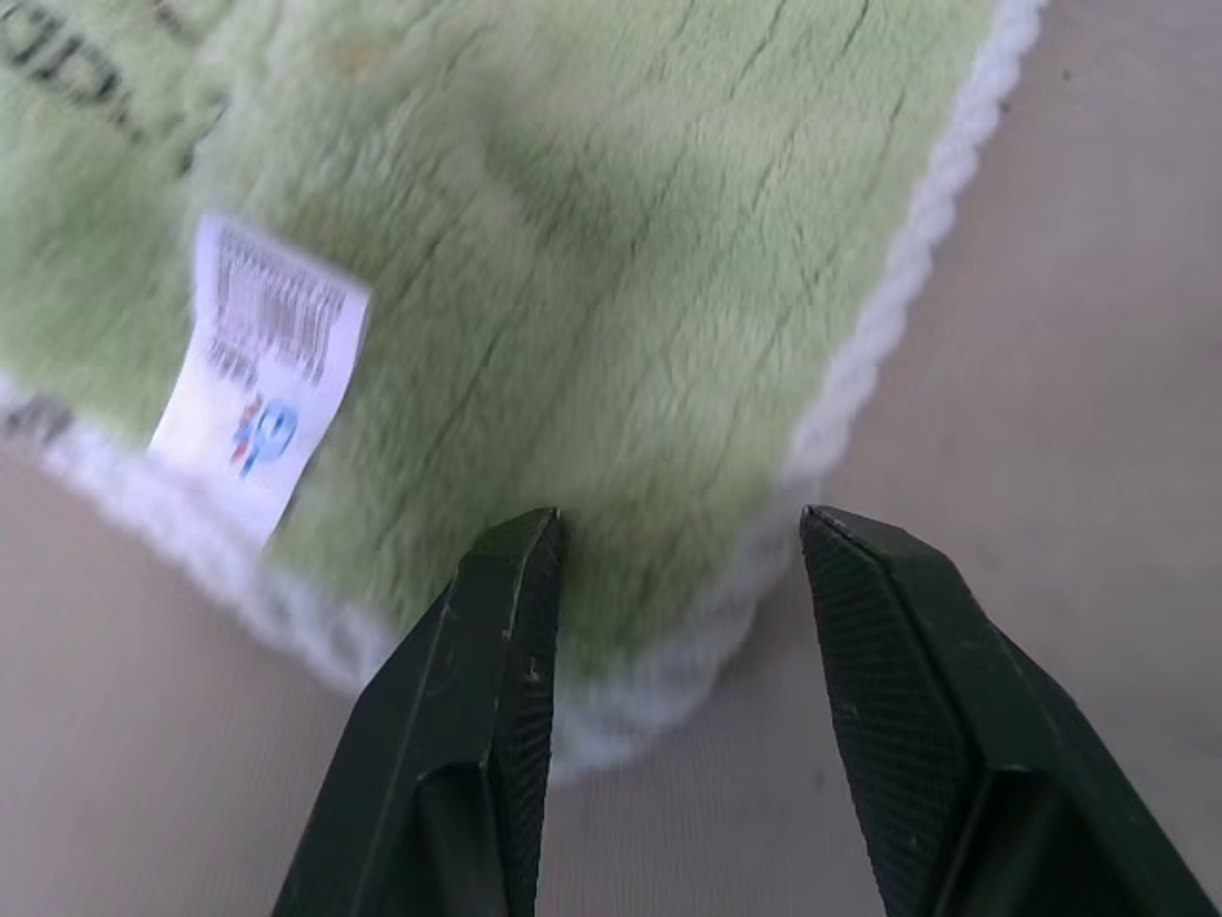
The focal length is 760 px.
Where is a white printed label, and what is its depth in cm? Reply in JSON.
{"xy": [258, 373], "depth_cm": 9.4}
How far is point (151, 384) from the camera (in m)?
0.094
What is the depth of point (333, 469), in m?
0.094
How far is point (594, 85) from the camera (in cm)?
11.3
